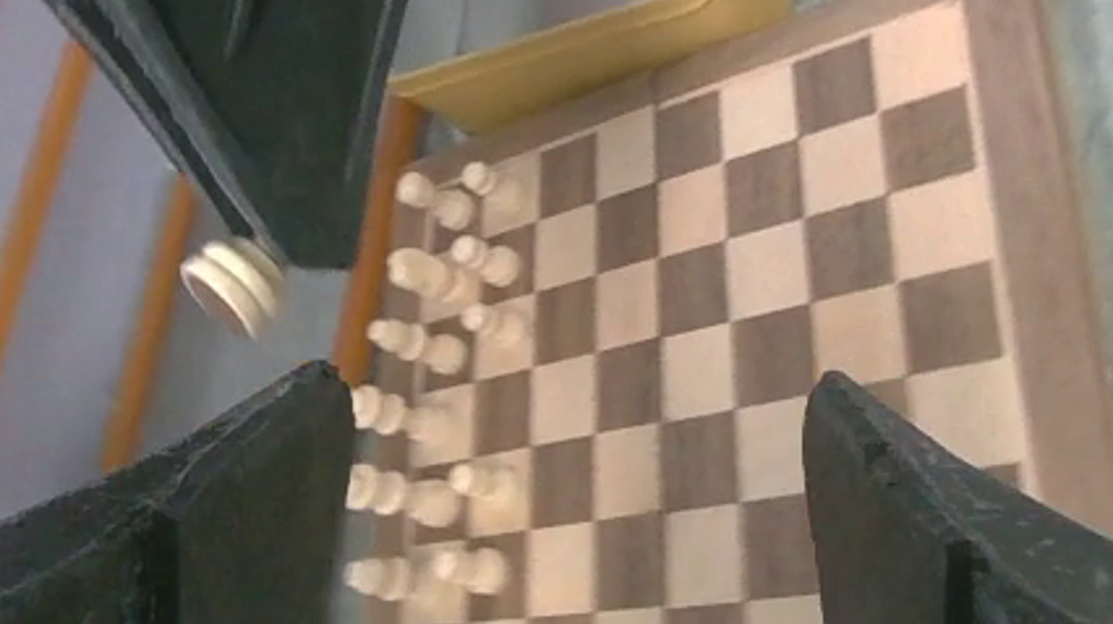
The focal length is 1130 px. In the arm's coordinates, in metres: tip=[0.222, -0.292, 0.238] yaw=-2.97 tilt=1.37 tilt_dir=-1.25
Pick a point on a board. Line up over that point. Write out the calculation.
Board: pixel (798, 218)
Spot straight below the gripper: (1063, 604)
Error right in the image ≈ -0.061 m
Error up in the image ≈ 0.127 m
Image right, in the arm's axes = (cos(yaw), sin(yaw)) = (cos(-2.97), sin(-2.97)) = (-0.985, -0.171)
Image up, in the arm's axes = (-sin(yaw), cos(yaw)) = (0.171, -0.985)
Move = error right × image right + error up × image up = -0.061 × (-0.985, -0.171) + 0.127 × (0.171, -0.985) = (0.082, -0.115) m
Goal = tip + move = (0.222, -0.292) + (0.082, -0.115) = (0.304, -0.407) m
Length of the move = √(0.082² + (-0.115)²) = 0.141 m
Lined up already (within 0.02 m)? 0.141 ≥ 0.02, so no
